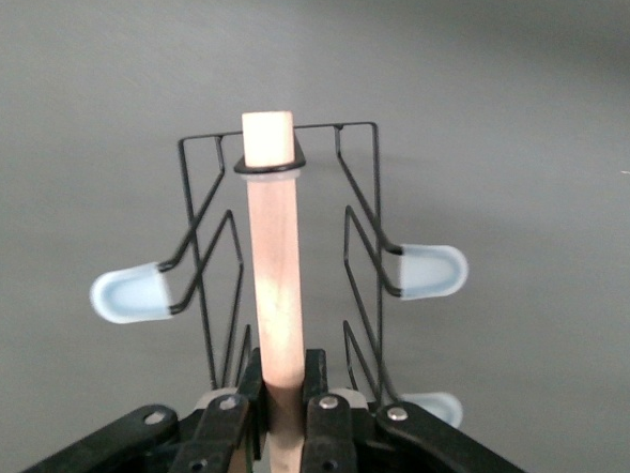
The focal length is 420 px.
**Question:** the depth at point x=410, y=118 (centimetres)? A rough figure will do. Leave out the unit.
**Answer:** 42

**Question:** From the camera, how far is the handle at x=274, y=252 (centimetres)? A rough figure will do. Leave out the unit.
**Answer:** 12

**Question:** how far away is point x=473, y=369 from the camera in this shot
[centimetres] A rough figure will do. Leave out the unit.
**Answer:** 51

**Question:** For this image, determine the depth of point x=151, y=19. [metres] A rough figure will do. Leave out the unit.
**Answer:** 0.39

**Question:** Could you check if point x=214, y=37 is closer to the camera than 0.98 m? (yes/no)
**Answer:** yes

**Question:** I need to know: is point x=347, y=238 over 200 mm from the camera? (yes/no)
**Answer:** yes

